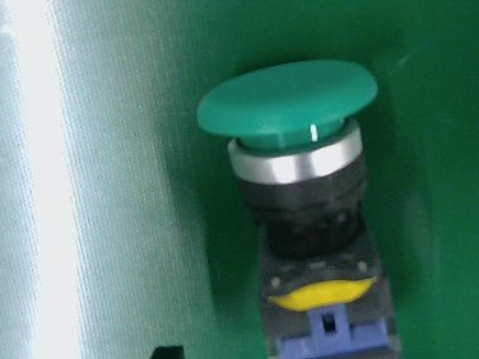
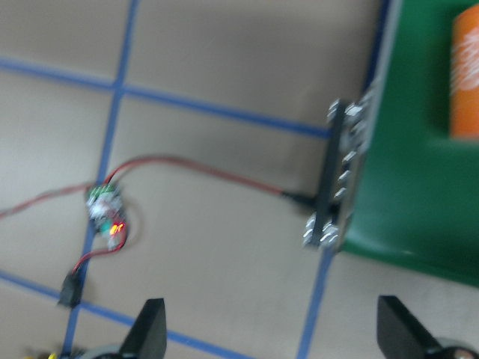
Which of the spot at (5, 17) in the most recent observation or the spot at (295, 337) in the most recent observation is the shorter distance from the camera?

That's the spot at (295, 337) in the most recent observation.

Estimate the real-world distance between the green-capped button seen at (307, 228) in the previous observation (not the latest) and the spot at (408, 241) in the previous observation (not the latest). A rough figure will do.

Estimated: 4 centimetres.

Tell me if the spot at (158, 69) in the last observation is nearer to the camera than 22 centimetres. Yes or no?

No

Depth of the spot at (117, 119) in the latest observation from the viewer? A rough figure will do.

36 centimetres, roughly.

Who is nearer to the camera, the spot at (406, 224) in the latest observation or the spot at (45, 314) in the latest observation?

The spot at (406, 224) in the latest observation is closer.

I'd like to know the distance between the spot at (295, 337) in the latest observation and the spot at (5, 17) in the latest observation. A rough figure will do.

45 centimetres

